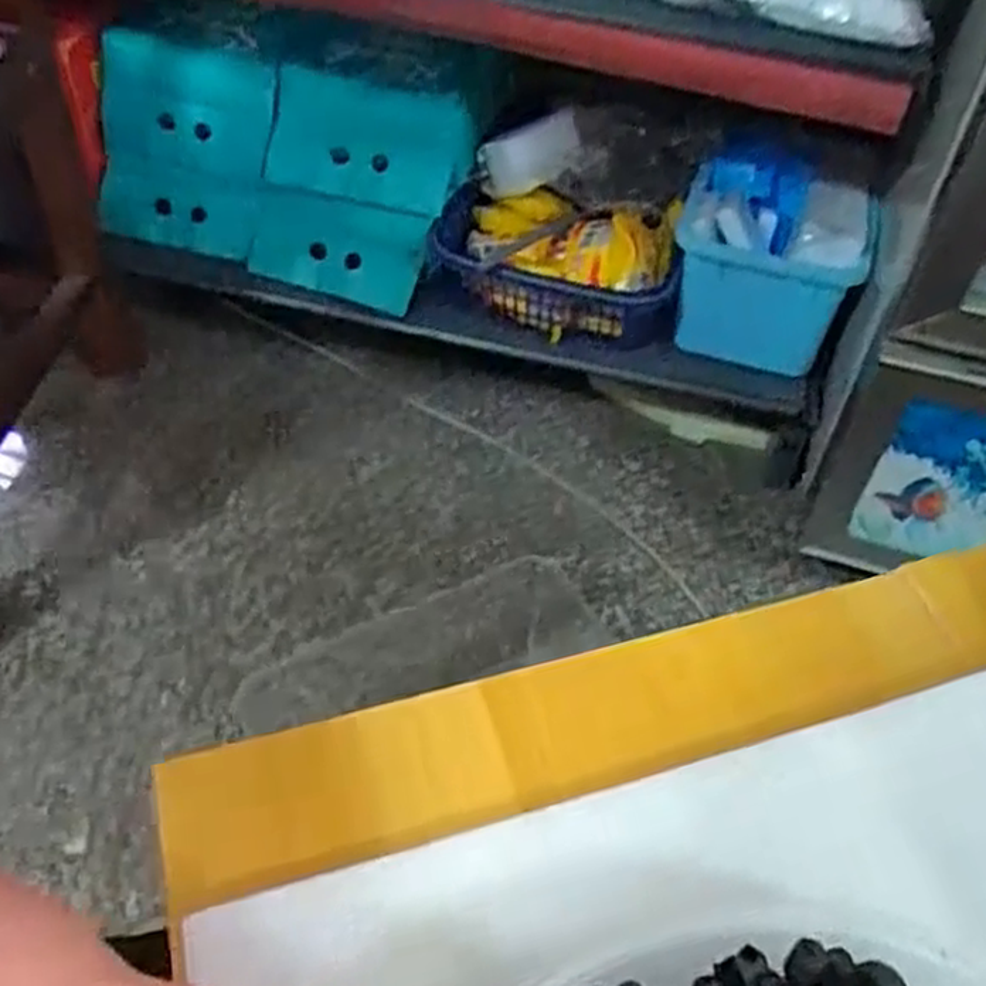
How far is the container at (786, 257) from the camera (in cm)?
115.2
